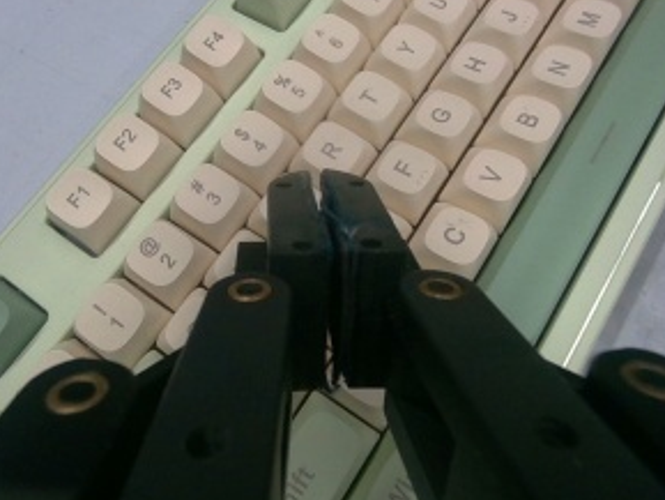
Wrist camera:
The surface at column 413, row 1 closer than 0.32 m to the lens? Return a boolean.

True

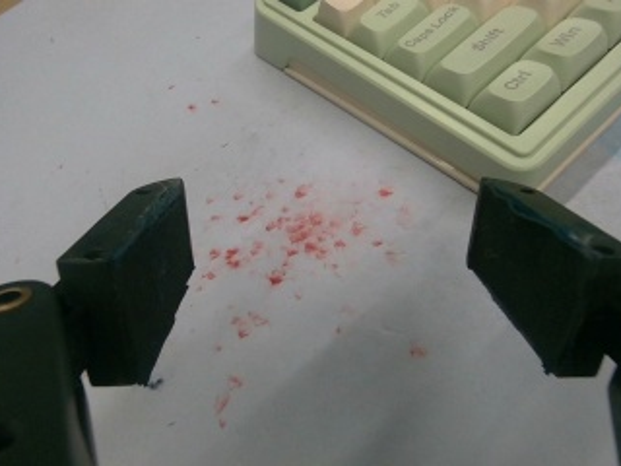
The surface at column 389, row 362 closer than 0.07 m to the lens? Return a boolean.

False

